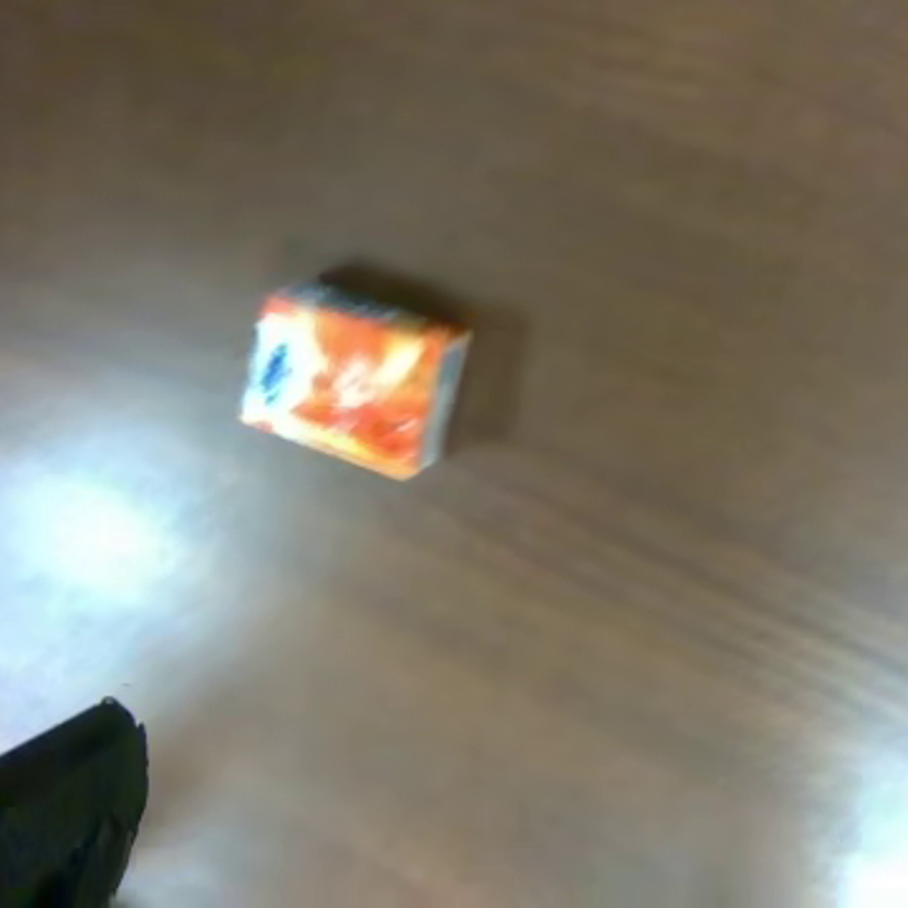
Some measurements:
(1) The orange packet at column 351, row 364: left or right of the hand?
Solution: left
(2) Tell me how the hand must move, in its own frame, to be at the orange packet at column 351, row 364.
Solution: 6.7 centimeters to the left, then 2.4 centimeters down, then 21.3 centimeters forward
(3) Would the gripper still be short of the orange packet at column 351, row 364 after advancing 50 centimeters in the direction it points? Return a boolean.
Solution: false
